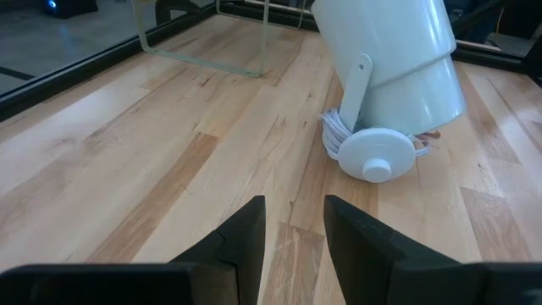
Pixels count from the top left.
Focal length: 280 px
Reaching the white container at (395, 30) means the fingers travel 90 mm right, 76 mm up and 148 mm forward.
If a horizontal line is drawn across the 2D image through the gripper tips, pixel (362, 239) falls below it.
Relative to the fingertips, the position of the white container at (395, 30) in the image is higher.
